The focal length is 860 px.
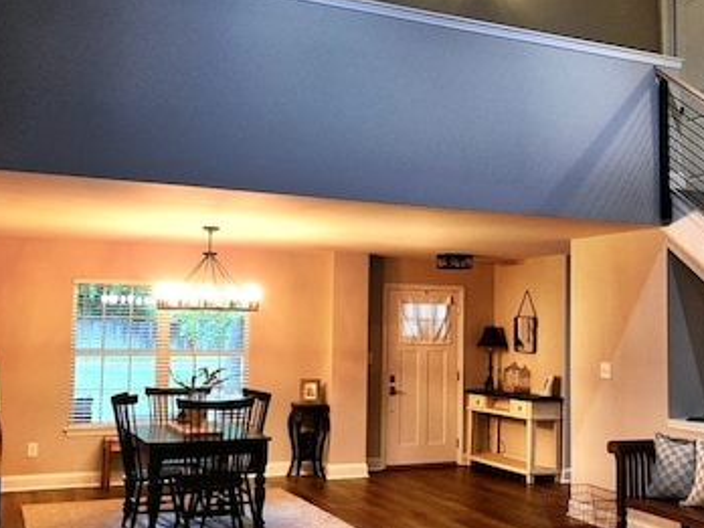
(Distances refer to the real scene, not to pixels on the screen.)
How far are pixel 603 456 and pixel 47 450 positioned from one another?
501 centimetres

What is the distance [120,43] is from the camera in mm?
4485

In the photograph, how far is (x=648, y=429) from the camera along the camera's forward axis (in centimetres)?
587

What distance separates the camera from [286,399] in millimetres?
8938

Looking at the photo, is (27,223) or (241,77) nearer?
(241,77)

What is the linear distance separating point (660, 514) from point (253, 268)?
16.4ft

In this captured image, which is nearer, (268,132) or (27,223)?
(268,132)

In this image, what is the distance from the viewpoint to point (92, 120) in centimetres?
442

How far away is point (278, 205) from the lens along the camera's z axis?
522 cm

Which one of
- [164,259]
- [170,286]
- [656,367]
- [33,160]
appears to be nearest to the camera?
[33,160]

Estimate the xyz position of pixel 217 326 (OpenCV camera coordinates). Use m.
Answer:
(-1.34, 0.63, 8.76)

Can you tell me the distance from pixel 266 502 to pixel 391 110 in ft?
13.0

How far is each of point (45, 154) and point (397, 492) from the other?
189 inches

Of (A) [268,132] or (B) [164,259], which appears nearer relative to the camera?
(A) [268,132]

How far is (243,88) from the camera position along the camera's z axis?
4.69 m

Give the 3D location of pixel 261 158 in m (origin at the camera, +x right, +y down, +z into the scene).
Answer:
(-0.48, -0.57, 4.72)

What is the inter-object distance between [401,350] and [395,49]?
4.89 m

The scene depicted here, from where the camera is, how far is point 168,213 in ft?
19.0

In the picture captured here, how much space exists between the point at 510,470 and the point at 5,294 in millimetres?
5096

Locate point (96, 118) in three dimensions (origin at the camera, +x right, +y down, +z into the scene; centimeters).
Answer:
(-127, -73, 442)

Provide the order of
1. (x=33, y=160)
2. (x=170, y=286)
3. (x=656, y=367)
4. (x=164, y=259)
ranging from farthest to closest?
(x=164, y=259) > (x=170, y=286) > (x=656, y=367) > (x=33, y=160)

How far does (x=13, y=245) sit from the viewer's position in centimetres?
808

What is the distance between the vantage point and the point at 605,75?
5653 mm
